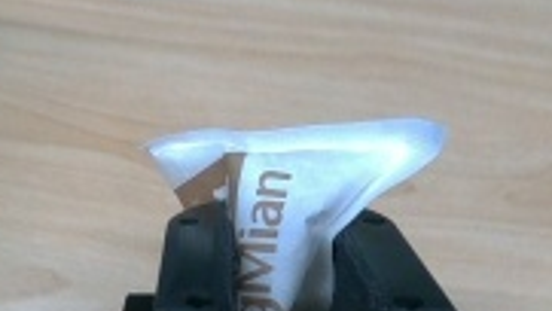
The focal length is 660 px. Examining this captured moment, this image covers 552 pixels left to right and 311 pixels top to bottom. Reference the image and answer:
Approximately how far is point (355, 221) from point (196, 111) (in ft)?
0.462

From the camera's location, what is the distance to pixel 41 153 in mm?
216

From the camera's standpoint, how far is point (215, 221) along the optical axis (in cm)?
9.8

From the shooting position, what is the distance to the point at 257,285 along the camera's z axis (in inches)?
3.80

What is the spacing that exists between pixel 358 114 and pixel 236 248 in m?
0.148

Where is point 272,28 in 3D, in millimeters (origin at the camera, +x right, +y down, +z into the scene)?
(-2, -49, 270)

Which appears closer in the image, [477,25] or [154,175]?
[154,175]

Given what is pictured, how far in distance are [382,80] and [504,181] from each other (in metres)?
0.058

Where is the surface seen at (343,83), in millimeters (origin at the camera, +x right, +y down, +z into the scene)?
(24, -25, 250)

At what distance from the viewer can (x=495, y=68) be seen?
26.1cm

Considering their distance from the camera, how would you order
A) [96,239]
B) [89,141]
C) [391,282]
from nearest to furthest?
[391,282] < [96,239] < [89,141]

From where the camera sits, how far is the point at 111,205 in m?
0.203

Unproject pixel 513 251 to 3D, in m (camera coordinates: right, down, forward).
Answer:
(0.070, 0.029, 0.202)

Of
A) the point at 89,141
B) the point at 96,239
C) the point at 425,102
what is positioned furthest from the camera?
the point at 425,102

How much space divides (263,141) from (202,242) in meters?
0.021

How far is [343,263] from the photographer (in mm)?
93

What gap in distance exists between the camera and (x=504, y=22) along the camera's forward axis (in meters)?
0.281

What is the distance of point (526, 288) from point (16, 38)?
203mm

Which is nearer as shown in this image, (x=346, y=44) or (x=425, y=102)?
(x=425, y=102)

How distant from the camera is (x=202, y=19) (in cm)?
27.1

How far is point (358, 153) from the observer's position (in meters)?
0.100

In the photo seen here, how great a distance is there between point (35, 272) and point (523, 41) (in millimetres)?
202
